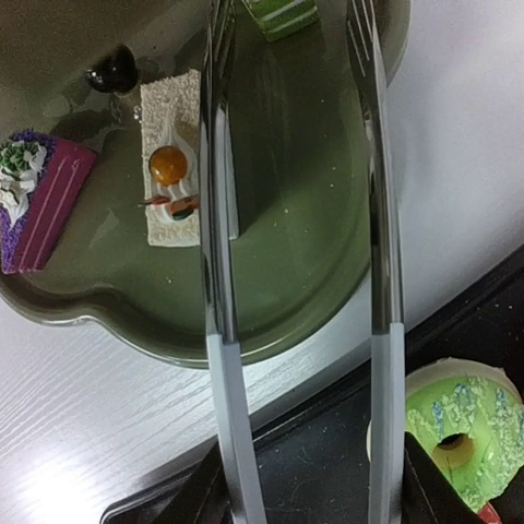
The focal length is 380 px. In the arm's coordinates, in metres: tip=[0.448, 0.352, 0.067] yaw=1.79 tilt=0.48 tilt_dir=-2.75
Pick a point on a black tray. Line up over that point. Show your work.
Black tray: pixel (312, 461)
Spot straight below the gripper: (326, 401)
Gap right in the picture ≈ -0.009 m
Gap up in the picture ≈ -0.040 m
Picture right, in the arm's axes = (cos(yaw), sin(yaw)) = (cos(1.79), sin(1.79)) = (-0.217, 0.976)
Picture up, in the arm's axes = (-sin(yaw), cos(yaw)) = (-0.976, -0.217)
Move = gap right × picture right + gap up × picture up = -0.009 × (-0.217, 0.976) + (-0.040) × (-0.976, -0.217) = (0.041, 0.000) m
Target = tip + move = (0.448, 0.352) + (0.041, 0.000) = (0.489, 0.352) m
Length of the move = √(0.041² + 0.000²) = 0.041 m
Lined up before the move (within 0.02 m)? 0.041 ≥ 0.02, so no
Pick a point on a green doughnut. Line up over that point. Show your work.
Green doughnut: pixel (465, 403)
Spot straight below the gripper: (326, 401)
Gap right in the picture ≈ 0.050 m
Gap up in the picture ≈ 0.001 m
Picture right, in the arm's axes = (cos(yaw), sin(yaw)) = (cos(1.79), sin(1.79)) = (-0.217, 0.976)
Picture up, in the arm's axes = (-sin(yaw), cos(yaw)) = (-0.976, -0.217)
Move = gap right × picture right + gap up × picture up = 0.050 × (-0.217, 0.976) + 0.001 × (-0.976, -0.217) = (-0.012, 0.049) m
Target = tip + move = (0.448, 0.352) + (-0.012, 0.049) = (0.436, 0.401) m
Length of the move = √((-0.012)² + 0.049²) = 0.050 m
Lined up before the move (within 0.02 m)? 0.050 ≥ 0.02, so no
